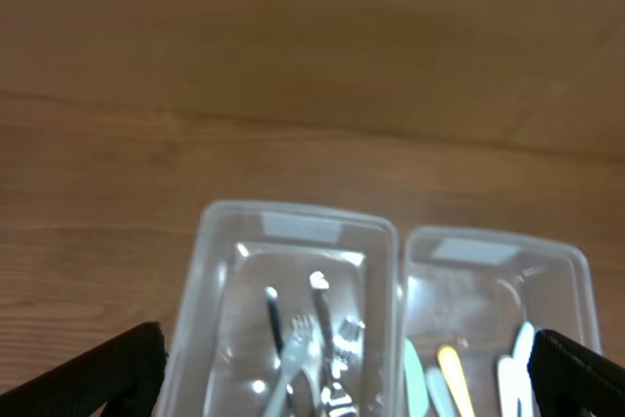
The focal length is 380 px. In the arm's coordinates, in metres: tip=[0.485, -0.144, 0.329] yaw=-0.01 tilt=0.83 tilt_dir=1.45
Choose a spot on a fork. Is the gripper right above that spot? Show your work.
Fork: at (295, 349)
Where the gripper would land: (310, 351)
Offset right in the image ~ -0.016 m
Offset up in the image ~ 0.003 m
Image right, in the arm's axes = (cos(yaw), sin(yaw)) = (cos(-0.01), sin(-0.01)) = (1.000, -0.010)
Image up, in the arm's axes = (-sin(yaw), cos(yaw)) = (0.010, 1.000)
Move = offset right * image right + offset up * image up = -0.016 * (1.000, -0.010) + 0.003 * (0.010, 1.000) = (-0.016, 0.003) m
New position = tip + move = (0.485, -0.144) + (-0.016, 0.003) = (0.469, -0.141) m
Distance to move = sqrt((-0.016)**2 + 0.003**2) = 0.016 m
Lined up (within 0.02 m)? 0.016 < 0.02, so yes
